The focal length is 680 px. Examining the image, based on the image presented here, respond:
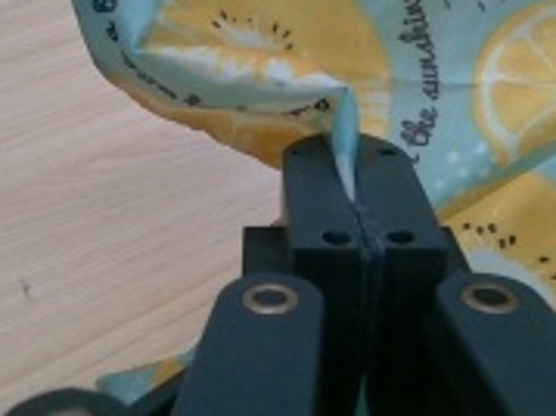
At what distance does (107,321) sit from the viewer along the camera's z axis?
27.6cm

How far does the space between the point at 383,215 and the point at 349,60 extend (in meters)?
0.050

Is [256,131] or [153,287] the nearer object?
[256,131]

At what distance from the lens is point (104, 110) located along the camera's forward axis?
383 millimetres

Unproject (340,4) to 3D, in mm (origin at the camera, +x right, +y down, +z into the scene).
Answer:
(12, -38, 124)

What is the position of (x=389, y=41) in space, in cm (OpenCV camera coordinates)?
(2.2, -3.3, 13.1)

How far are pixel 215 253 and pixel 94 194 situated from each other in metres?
0.076

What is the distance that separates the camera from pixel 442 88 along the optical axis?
13.5 cm

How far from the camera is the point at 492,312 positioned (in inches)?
2.80

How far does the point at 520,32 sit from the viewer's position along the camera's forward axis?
0.464 feet

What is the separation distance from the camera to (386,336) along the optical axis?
0.084m

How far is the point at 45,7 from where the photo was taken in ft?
1.584

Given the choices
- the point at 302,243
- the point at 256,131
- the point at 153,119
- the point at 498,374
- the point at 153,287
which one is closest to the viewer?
the point at 498,374

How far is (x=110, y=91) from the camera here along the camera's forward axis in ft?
1.301

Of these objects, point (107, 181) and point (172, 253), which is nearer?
point (172, 253)

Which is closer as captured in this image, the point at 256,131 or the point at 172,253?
the point at 256,131

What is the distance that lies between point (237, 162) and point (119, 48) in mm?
237

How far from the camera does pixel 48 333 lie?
0.273m

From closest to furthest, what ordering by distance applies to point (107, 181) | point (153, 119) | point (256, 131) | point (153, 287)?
point (256, 131) → point (153, 287) → point (107, 181) → point (153, 119)

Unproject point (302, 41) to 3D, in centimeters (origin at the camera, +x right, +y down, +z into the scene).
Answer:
(0.5, -3.1, 12.3)

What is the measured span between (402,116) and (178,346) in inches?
6.46

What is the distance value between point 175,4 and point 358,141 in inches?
1.47

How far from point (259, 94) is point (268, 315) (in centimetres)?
4.9
